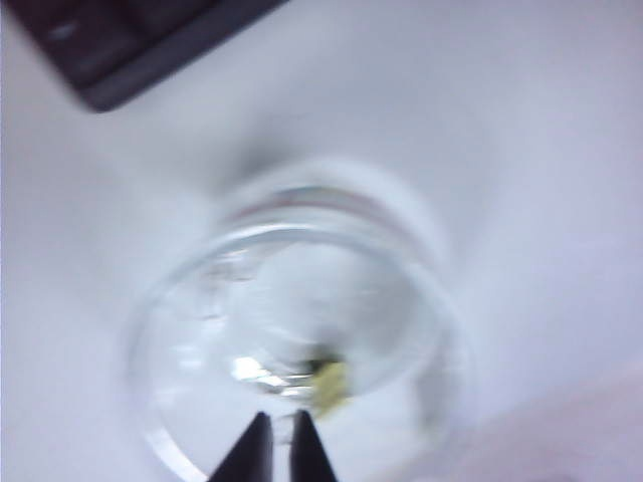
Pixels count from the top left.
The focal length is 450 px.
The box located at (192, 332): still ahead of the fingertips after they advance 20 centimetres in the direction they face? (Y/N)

N

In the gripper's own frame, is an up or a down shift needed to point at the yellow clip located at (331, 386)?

Move the gripper down.

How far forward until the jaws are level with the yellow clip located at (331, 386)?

Around 79 millimetres forward.

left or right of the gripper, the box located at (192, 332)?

Should be left.

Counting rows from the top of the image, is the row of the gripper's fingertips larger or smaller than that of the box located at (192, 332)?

The row number is larger for the gripper's fingertips.

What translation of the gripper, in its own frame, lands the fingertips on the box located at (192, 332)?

Go 50 millimetres left, 49 millimetres down and 87 millimetres forward.

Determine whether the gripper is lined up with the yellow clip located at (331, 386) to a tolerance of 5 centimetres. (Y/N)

N

